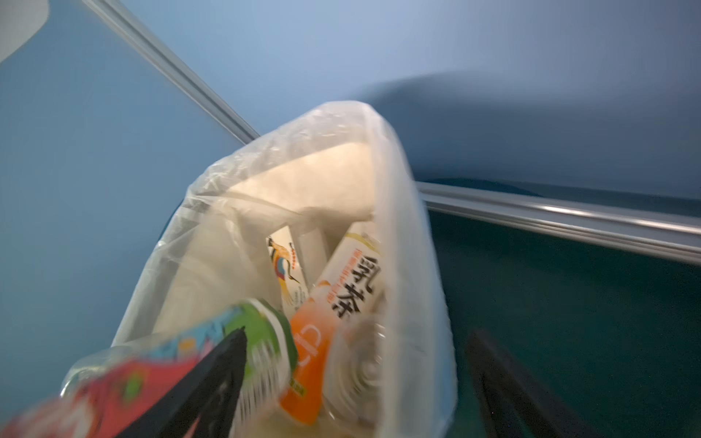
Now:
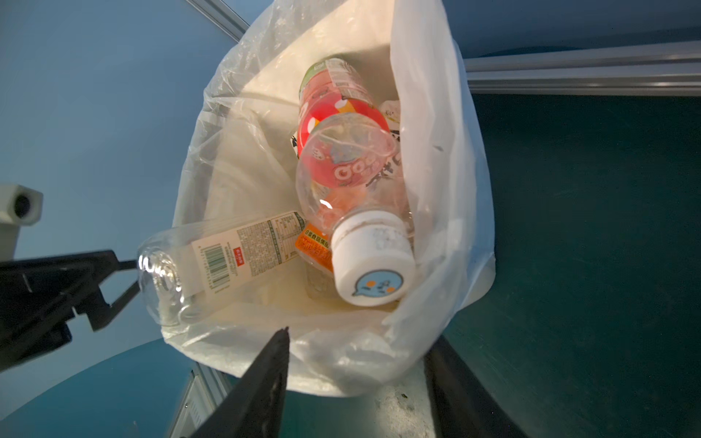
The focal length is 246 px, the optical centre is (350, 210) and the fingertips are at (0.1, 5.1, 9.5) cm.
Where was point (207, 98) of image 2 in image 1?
[190, 195]
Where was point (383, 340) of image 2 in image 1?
out of view
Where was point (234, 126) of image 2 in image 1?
[211, 222]
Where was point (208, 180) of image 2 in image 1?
[171, 279]
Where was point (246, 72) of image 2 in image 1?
[234, 178]
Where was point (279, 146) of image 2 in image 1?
[253, 241]
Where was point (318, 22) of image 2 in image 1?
[308, 155]
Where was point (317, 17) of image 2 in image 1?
[308, 152]
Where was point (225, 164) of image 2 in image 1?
[193, 260]
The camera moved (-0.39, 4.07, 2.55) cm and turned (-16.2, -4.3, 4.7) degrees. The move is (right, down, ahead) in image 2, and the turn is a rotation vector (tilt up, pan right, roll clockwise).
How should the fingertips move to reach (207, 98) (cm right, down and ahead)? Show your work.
Match in image 1: (190, 195)
Lens distortion: small, but non-square pixels can throw off triangulation
Depth by eye ≈ 24.7 cm
Right of the camera ≈ -14.4 cm
Down from the camera ≈ -10.5 cm
From the fingertips = (right, down, depth) - fingertips = (-14.4, -10.5, 24.7) - (0.1, 5.1, 9.5) = (-14.5, -15.6, 15.2) cm
Between the fingers? no
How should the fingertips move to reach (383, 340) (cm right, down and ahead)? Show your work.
Match in image 1: out of view, so can't triangulate
Depth by eye ≈ 8.7 cm
Right of the camera ≈ 1.2 cm
Down from the camera ≈ 4.3 cm
From the fingertips = (right, down, depth) - fingertips = (1.2, 4.3, 8.7) - (0.1, 5.1, 9.5) = (1.1, -0.8, -0.8) cm
Between the fingers? maybe
